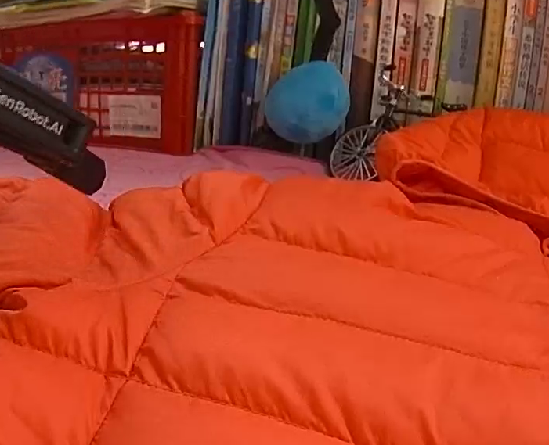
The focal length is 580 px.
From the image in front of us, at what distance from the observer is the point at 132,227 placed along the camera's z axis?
0.932ft

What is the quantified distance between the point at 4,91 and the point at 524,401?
0.193 metres

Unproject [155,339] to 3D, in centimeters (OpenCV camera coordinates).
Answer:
(-4.0, 3.9, 19.1)

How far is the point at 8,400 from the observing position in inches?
6.10

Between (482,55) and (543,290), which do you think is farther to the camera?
(482,55)

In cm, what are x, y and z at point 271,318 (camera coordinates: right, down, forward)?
(-0.1, 3.5, 21.0)

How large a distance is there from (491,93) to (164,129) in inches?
12.04

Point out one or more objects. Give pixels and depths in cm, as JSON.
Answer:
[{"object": "orange quilted hooded puffer jacket", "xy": [352, 359], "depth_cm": 18.7}]

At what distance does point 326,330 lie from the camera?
204mm

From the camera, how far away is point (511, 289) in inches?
9.89

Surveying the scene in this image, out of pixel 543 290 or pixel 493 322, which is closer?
pixel 493 322

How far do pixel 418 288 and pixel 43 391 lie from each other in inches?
6.00

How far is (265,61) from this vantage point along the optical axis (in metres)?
0.523

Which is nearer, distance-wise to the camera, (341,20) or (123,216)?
(123,216)

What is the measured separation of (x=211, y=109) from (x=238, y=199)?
271 mm

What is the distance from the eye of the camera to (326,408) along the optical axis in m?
0.166

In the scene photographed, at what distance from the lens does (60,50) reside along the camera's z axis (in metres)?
0.570

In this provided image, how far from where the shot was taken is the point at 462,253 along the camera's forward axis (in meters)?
0.273
